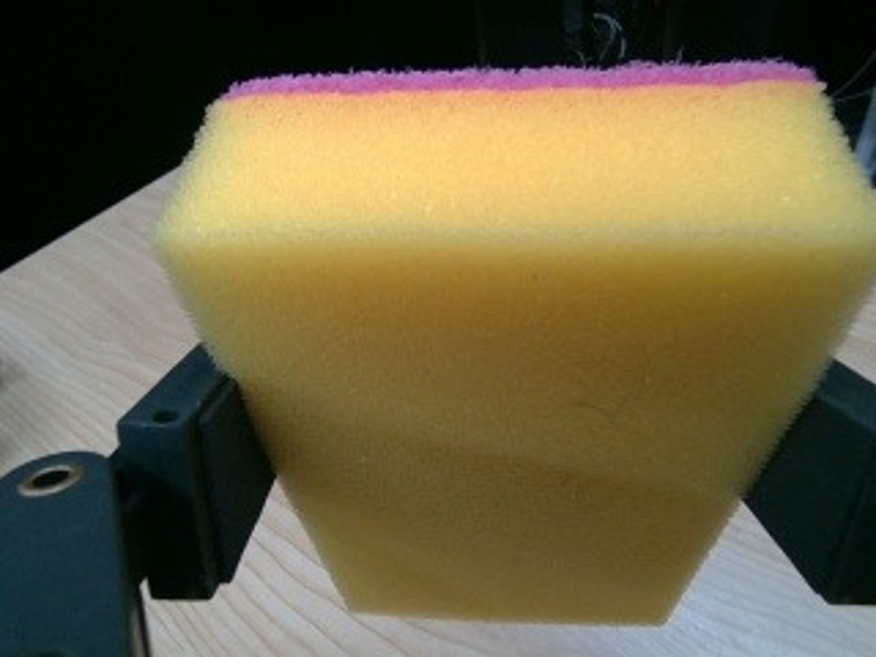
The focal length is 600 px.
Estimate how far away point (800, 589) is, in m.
0.21
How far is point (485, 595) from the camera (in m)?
0.11
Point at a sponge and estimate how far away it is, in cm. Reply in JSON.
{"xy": [526, 269], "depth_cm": 4.7}
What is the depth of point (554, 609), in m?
0.11
